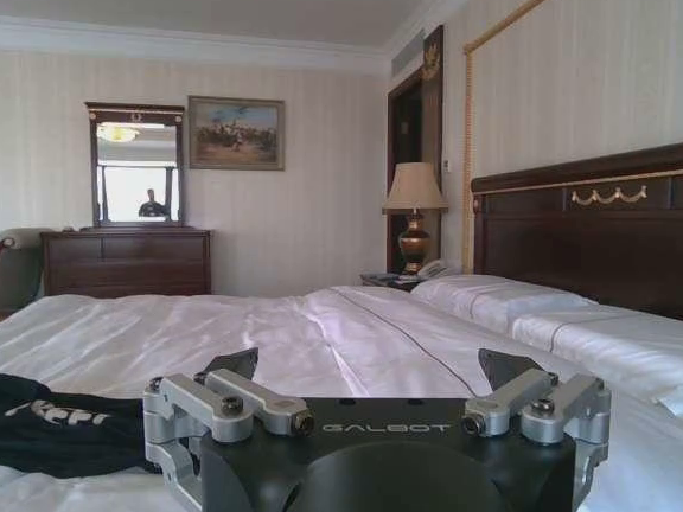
Q: Tell me how far into the scene pixel x=575, y=52 sits, measured from the camera.
[1] 1.85 m
[2] 4.99 m
[3] 3.04 m
A: [1] 1.85 m
Q: Give the depth of pixel x=429, y=20 relative to the camera.
[1] 1.51 m
[2] 0.33 m
[3] 3.24 m
[4] 0.70 m
A: [3] 3.24 m
Q: Is pixel x=235, y=186 or is pixel x=170, y=266 the farther one from the camera?
[1] pixel x=170, y=266
[2] pixel x=235, y=186
A: [2] pixel x=235, y=186
